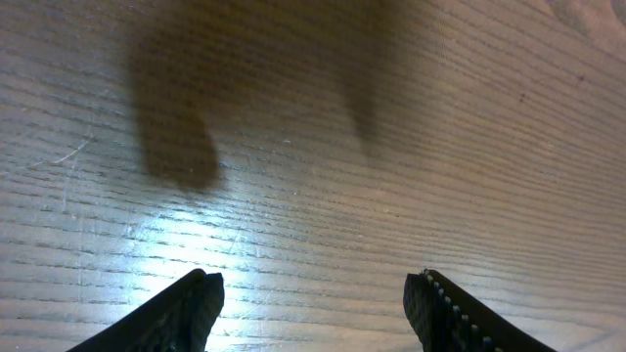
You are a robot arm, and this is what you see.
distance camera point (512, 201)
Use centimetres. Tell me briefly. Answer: Looks like 17.5 cm.
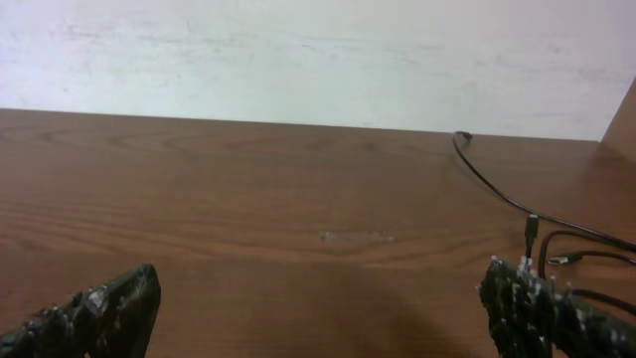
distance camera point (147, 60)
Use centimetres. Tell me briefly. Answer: Looks like 55.6 cm.
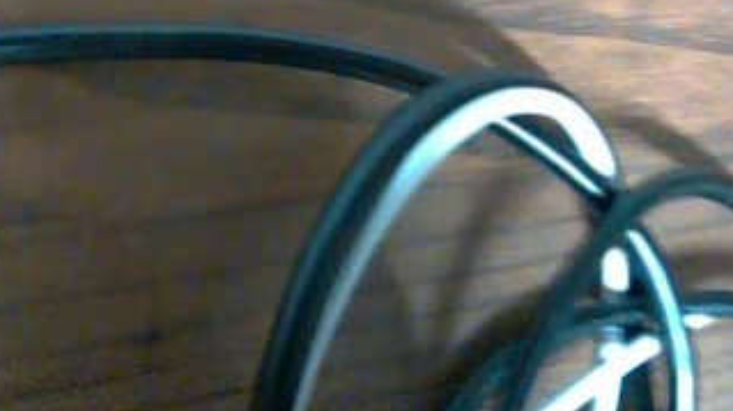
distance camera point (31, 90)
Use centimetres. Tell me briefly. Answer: Looks like 9.6 cm.
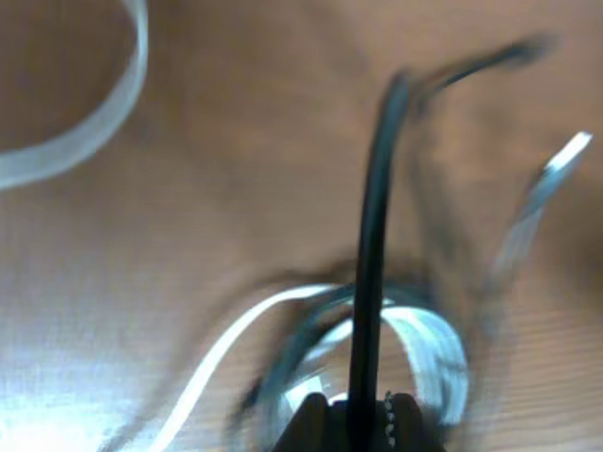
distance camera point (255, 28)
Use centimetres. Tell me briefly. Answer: Looks like 22.7 cm.
